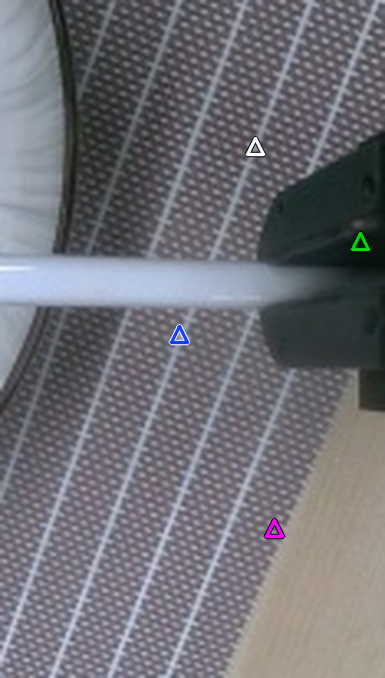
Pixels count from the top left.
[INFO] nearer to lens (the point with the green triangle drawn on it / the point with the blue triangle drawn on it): the point with the green triangle drawn on it
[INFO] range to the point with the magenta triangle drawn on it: 164 mm
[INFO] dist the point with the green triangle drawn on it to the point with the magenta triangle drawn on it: 100 mm
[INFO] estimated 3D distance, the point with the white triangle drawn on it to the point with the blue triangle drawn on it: 44 mm
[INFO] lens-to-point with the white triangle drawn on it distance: 153 mm
